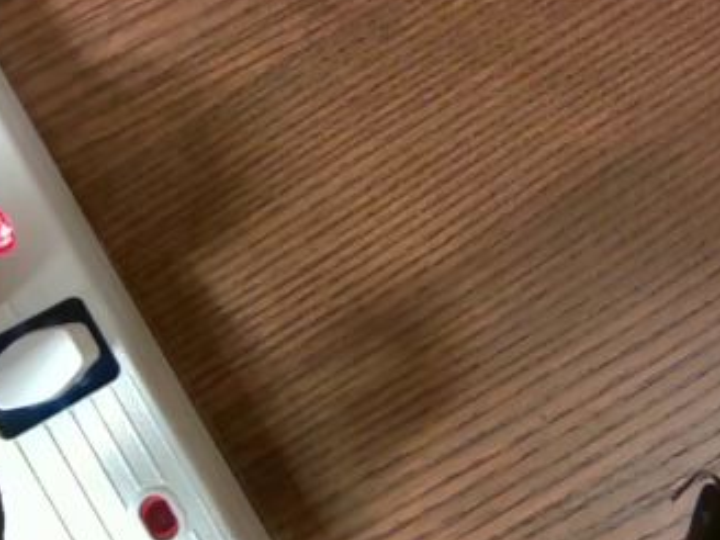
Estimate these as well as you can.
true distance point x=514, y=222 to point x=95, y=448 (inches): 3.3
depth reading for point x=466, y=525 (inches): 5.4
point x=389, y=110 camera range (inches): 5.3
